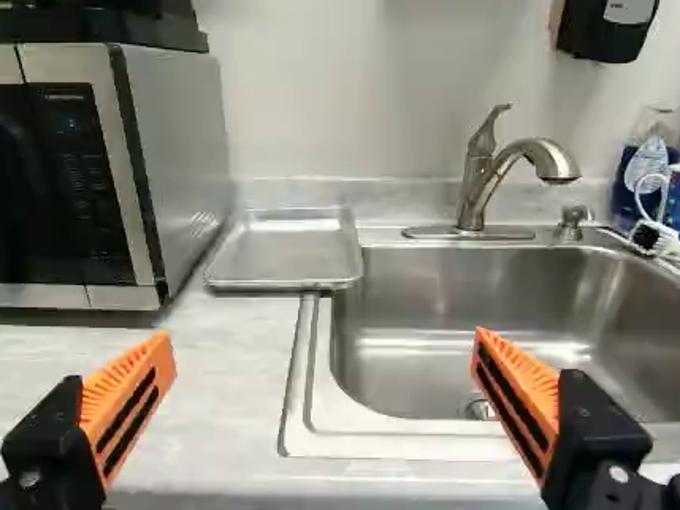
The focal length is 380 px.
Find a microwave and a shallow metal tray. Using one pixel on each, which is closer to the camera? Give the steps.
Microwave: pixel (37, 165), depth ≈ 39.1 cm
Shallow metal tray: pixel (286, 252), depth ≈ 66.2 cm
Comparison: 39.1 < 66.2
Closer: microwave
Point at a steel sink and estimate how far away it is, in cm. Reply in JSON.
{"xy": [509, 325], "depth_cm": 75.0}
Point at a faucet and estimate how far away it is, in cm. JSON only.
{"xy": [496, 175], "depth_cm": 64.2}
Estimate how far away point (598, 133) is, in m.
0.769
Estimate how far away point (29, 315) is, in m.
0.503
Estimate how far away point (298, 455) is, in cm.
32.1
